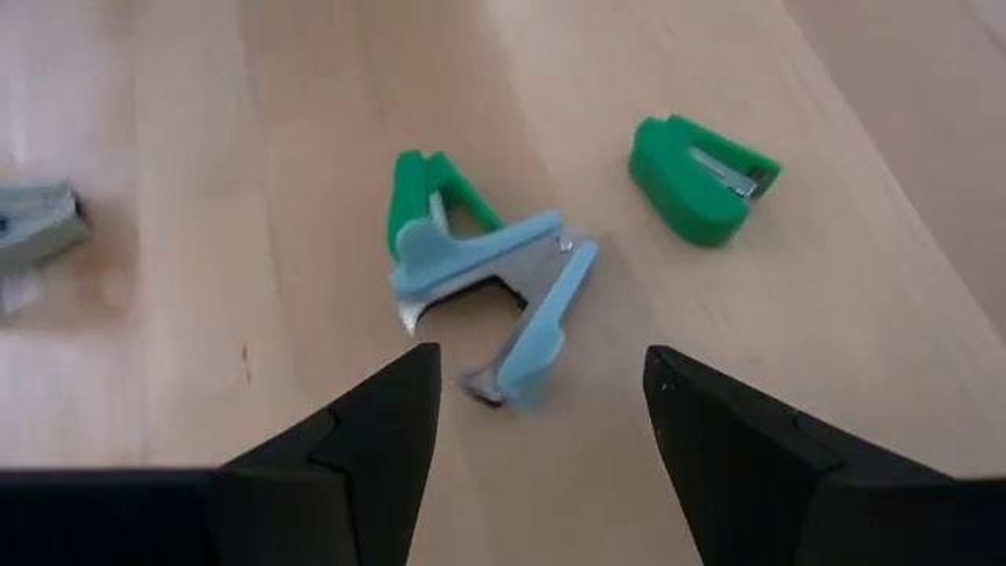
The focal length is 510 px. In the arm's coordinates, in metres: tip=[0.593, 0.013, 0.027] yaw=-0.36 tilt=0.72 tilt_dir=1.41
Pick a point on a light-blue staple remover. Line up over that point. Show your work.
Light-blue staple remover: pixel (539, 335)
Where the gripper would land: (559, 390)
Offset right in the image: about -0.003 m
Offset up in the image: about 0.011 m
Image right, in the arm's axes = (cos(yaw), sin(yaw)) = (cos(-0.36), sin(-0.36)) = (0.936, -0.352)
Image up, in the arm's axes = (-sin(yaw), cos(yaw)) = (0.352, 0.936)
Move = offset right * image right + offset up * image up = -0.003 * (0.936, -0.352) + 0.011 * (0.352, 0.936) = (0.001, 0.011) m
New position = tip + move = (0.593, 0.013) + (0.001, 0.011) = (0.594, 0.024) m
Distance to move = sqrt(0.001^2 + 0.011^2) = 0.011 m
Lined up already (within 0.02 m)? 0.011 < 0.02, so yes
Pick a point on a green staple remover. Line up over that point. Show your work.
Green staple remover: pixel (426, 195)
Where the gripper would land: (559, 390)
Offset right in the image: about -0.035 m
Offset up in the image: about 0.053 m
Image right, in the arm's axes = (cos(yaw), sin(yaw)) = (cos(-0.36), sin(-0.36)) = (0.936, -0.352)
Image up, in the arm's axes = (-sin(yaw), cos(yaw)) = (0.352, 0.936)
Move = offset right * image right + offset up * image up = -0.035 * (0.936, -0.352) + 0.053 * (0.352, 0.936) = (-0.014, 0.062) m
New position = tip + move = (0.593, 0.013) + (-0.014, 0.062) = (0.579, 0.075) m
Distance to move = sqrt((-0.014)^2 + 0.062^2) = 0.064 m
Lined up already (within 0.02 m)? 0.064 >= 0.02, so no
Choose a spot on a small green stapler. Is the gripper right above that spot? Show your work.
Small green stapler: pixel (700, 176)
Where the gripper would land: (559, 390)
Offset right in the image: about 0.041 m
Offset up in the image: about 0.054 m
Image right, in the arm's axes = (cos(yaw), sin(yaw)) = (cos(-0.36), sin(-0.36)) = (0.936, -0.352)
Image up, in the arm's axes = (-sin(yaw), cos(yaw)) = (0.352, 0.936)
Move = offset right * image right + offset up * image up = 0.041 * (0.936, -0.352) + 0.054 * (0.352, 0.936) = (0.057, 0.036) m
New position = tip + move = (0.593, 0.013) + (0.057, 0.036) = (0.650, 0.049) m
Distance to move = sqrt(0.057^2 + 0.036^2) = 0.067 m
Lined up (within 0.02 m)? 0.067 >= 0.02, so no
